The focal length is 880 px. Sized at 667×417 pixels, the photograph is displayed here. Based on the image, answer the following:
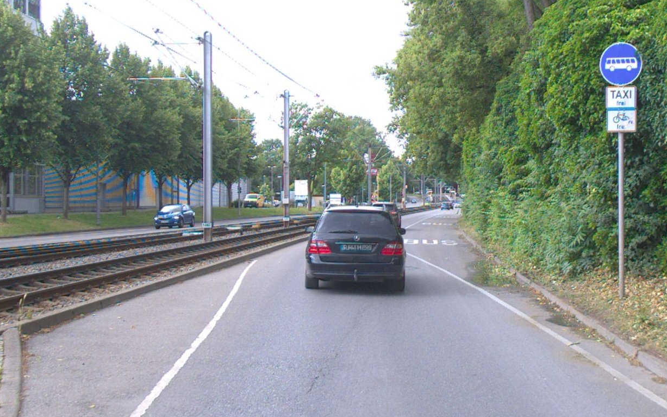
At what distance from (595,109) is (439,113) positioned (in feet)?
65.9

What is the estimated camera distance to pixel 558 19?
1459 cm

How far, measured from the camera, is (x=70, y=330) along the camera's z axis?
10.3 m

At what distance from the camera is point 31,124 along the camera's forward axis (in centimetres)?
4997

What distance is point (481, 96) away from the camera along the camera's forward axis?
33.8 m

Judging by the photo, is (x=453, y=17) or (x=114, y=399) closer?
(x=114, y=399)

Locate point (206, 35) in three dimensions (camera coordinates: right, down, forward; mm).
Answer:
(-4768, -6217, 33589)

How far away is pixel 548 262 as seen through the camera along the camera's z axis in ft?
55.9

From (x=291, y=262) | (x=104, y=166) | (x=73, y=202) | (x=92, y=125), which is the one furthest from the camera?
(x=73, y=202)

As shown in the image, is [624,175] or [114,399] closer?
[114,399]

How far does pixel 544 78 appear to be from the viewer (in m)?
16.0

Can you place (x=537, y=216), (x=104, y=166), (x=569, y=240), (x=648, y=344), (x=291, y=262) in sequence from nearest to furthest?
(x=648, y=344), (x=569, y=240), (x=537, y=216), (x=291, y=262), (x=104, y=166)

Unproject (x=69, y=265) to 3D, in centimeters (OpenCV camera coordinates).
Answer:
(-609, 126, 2086)

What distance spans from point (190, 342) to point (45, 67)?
142ft

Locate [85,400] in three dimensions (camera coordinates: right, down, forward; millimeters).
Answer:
(-1900, 1406, 6935)

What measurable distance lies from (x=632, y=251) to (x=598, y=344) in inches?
168

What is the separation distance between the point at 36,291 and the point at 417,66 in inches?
845

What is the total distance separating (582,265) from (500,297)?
190 centimetres

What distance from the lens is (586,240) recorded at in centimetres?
1537

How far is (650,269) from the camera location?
1340 centimetres

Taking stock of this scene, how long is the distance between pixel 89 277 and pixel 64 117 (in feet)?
118

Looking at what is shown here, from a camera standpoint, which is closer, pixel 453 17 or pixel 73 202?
pixel 453 17

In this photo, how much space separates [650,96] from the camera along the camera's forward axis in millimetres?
12232
